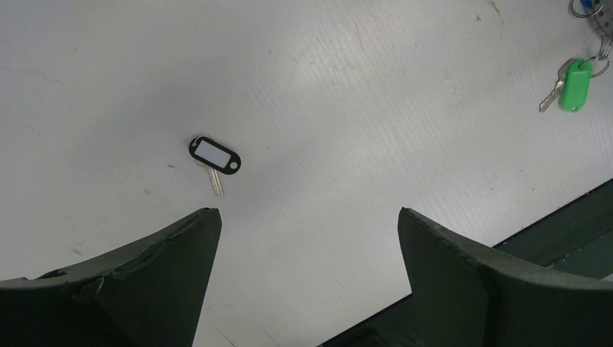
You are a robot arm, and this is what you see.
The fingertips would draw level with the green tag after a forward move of 16.6 cm.
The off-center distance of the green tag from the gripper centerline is 25.1 cm right.
